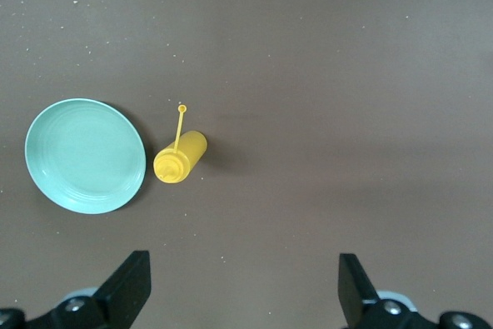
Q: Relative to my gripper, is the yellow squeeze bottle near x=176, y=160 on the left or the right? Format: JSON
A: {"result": "left"}
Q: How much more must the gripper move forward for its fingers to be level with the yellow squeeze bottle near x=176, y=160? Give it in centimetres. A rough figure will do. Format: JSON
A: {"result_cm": 25}
